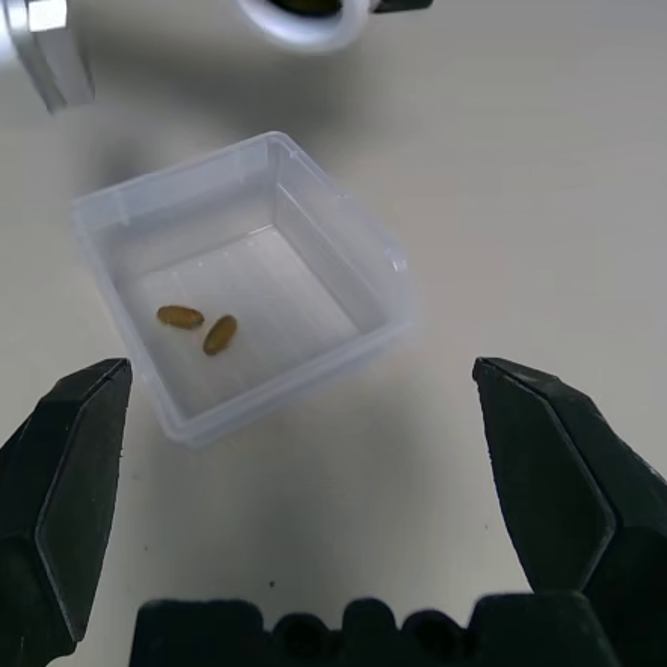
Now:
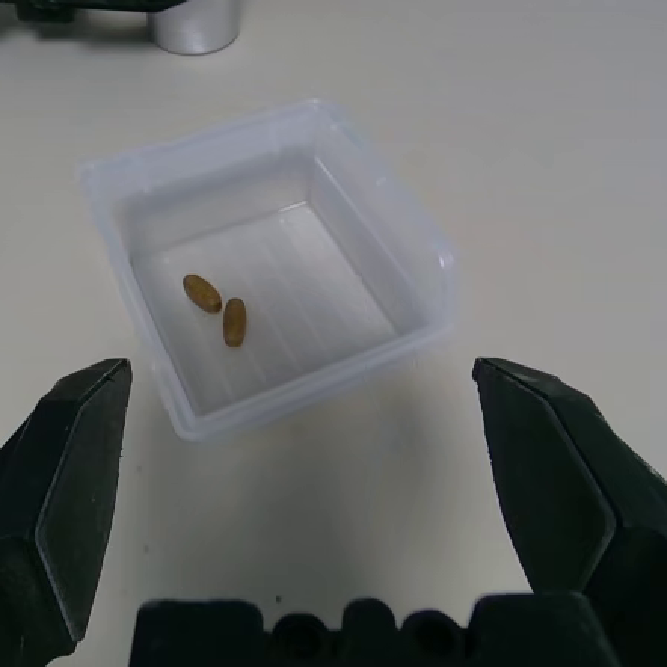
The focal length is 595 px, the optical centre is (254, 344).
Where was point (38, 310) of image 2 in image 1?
[30, 338]
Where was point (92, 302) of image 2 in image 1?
[80, 327]
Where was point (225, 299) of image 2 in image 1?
[204, 315]
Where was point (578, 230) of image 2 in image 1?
[522, 229]
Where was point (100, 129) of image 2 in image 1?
[77, 170]
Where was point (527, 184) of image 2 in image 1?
[473, 192]
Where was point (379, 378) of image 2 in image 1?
[350, 375]
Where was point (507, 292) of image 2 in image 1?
[461, 289]
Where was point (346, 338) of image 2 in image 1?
[316, 342]
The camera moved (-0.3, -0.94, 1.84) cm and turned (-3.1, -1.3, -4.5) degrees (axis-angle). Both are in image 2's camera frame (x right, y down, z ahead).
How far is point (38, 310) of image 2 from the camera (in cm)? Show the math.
Same point in image 1: (30, 338)
Lens distortion: small
Without the rotation = (30, 338) rotated by (3.1, 1.3, 4.5) degrees = (47, 289)
Shift in y = 289 - 310 = -21 px
Pixels from centre = 289 - 344 = -55 px
Depth = (focal length · move down - pixels from centre · move ahead) / shift = (595 · (-0.94) - (-55) · 1.84) / (-21) = (-559.3 - (-101.2)) / (-21) = -458.1 / (-21) = 21.8 cm
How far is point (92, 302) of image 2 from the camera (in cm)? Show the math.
Same point in image 1: (80, 327)
Lens distortion: small
Without the rotation = (80, 327) rotated by (3.1, 1.3, 4.5) degrees = (97, 282)
Shift in y = 282 - 302 = -20 px
Pixels from centre = 282 - 344 = -62 px
Depth = (focal length · move down - pixels from centre · move ahead) / shift = (595 · (-0.94) - (-62) · 1.84) / (-20) = (-559.3 - (-114.08)) / (-20) = -445.22 / (-20) = 22.3 cm
